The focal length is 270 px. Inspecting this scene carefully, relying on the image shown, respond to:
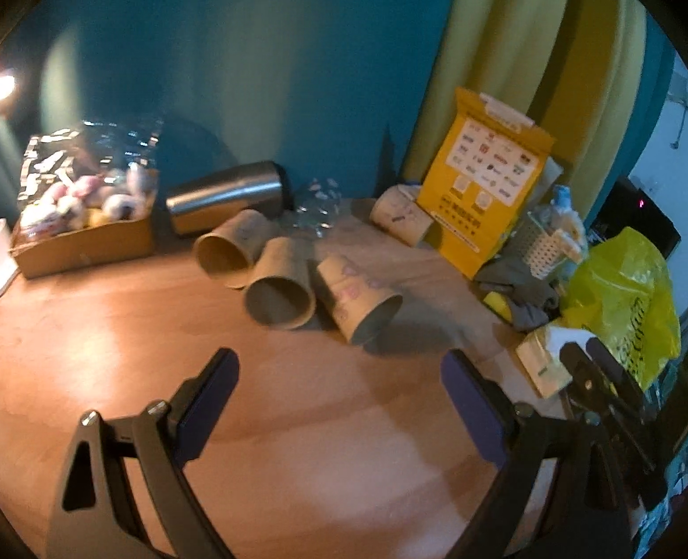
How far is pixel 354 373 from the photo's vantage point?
0.867 feet

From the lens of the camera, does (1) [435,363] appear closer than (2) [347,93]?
Yes

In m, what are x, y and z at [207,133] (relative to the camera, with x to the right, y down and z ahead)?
(-0.200, -0.216, 0.325)

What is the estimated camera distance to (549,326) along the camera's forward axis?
0.275 metres

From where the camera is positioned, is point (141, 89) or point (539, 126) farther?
point (539, 126)

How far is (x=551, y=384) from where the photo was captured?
0.861ft

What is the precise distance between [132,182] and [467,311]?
493 mm

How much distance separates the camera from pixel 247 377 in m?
0.233

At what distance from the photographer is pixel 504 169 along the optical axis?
0.305 meters

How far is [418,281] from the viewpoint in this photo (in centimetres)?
37.9

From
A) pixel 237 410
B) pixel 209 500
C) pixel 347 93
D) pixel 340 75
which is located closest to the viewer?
pixel 209 500

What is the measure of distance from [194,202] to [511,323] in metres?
0.472

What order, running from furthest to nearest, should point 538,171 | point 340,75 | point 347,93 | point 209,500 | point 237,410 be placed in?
point 347,93, point 340,75, point 538,171, point 237,410, point 209,500

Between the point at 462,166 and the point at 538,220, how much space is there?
0.562ft

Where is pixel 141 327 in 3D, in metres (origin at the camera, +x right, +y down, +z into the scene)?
(-0.213, 0.051, 0.228)

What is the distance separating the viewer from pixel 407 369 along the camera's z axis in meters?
0.280

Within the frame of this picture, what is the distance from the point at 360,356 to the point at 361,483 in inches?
5.18

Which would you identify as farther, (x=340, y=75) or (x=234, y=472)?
(x=340, y=75)

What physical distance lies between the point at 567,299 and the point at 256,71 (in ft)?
1.864

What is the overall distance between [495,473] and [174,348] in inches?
14.31

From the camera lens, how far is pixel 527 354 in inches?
11.83

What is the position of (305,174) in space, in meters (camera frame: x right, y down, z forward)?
(-0.063, -0.172, 0.420)

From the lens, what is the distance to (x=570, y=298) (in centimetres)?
32.5
